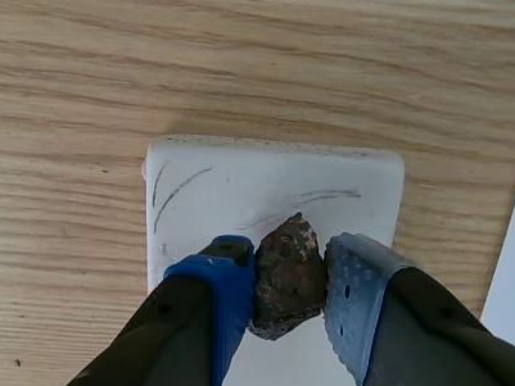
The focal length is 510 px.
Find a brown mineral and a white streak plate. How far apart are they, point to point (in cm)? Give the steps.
Brown mineral: pixel (288, 275), depth ~ 13.4 cm
White streak plate: pixel (252, 181), depth ~ 11.9 cm
Gap in the image plane ~ 2.5 cm
Depth gap = 13.4 - 11.9 = 1.5 cm
Straight-line distance = sqrt(gap in the image plane**2 + depth gap**2) = sqrt(2.5**2 + 1.5**2) = 2.9 cm
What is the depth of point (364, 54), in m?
0.117
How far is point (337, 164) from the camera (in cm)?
11.8
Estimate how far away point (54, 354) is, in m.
0.154
